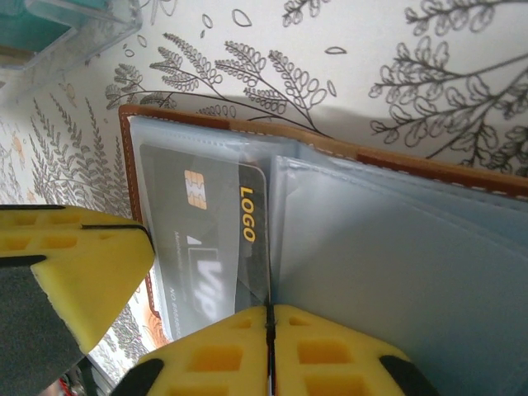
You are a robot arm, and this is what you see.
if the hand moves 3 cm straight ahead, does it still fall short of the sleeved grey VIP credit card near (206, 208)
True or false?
False
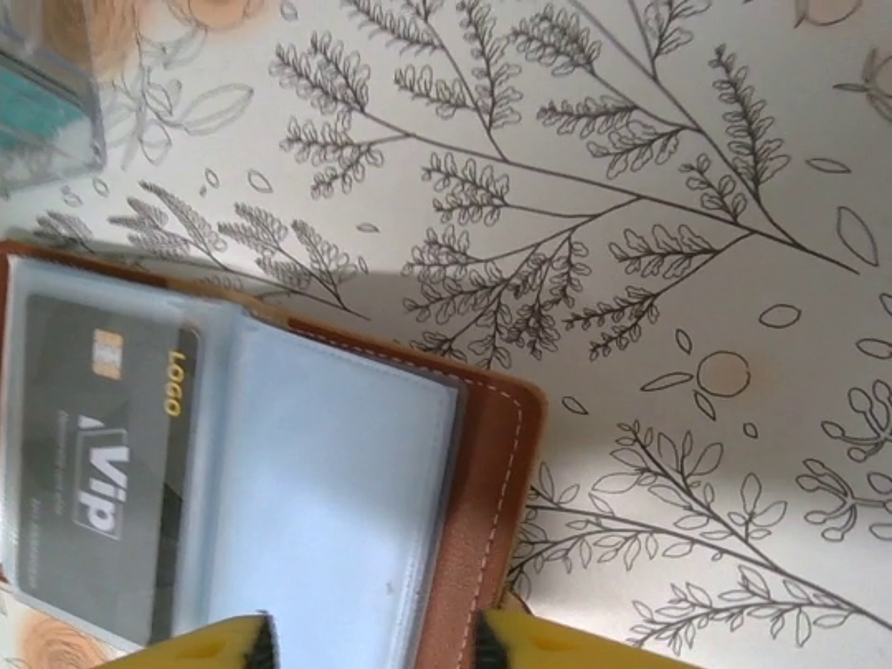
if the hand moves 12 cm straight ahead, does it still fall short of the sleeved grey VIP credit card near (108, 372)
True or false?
False
